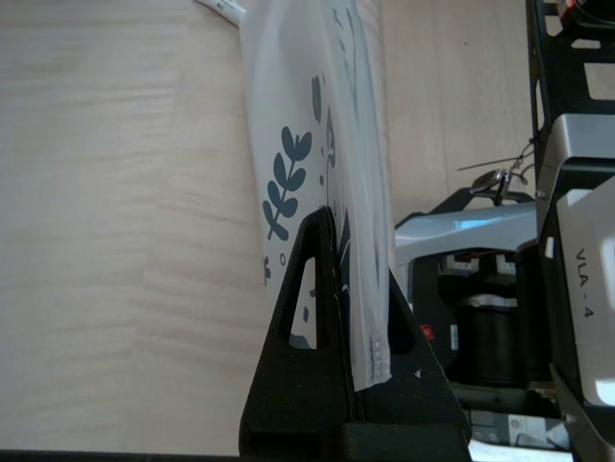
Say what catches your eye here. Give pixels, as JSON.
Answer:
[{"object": "bag", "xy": [328, 129]}]

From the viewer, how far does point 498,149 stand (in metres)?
1.177

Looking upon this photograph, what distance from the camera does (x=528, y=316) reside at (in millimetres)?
492

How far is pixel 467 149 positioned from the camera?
45.95 inches

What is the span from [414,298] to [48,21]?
64.6cm

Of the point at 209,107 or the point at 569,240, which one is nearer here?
the point at 209,107

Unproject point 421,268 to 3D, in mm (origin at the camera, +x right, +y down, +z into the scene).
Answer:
(207, 69, 762)

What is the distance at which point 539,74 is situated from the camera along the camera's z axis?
0.473 metres

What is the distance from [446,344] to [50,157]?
0.660m

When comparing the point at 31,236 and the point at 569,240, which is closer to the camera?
the point at 31,236

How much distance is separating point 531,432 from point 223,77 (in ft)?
2.465

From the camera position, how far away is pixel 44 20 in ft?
0.860

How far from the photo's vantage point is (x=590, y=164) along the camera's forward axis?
421 millimetres

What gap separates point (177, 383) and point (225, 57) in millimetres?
190

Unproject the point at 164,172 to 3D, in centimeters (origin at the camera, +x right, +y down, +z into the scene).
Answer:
(-7.9, -3.2, 22.6)

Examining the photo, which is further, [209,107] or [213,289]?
[209,107]

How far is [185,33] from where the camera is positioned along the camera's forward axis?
0.860 ft

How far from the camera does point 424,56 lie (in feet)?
4.142
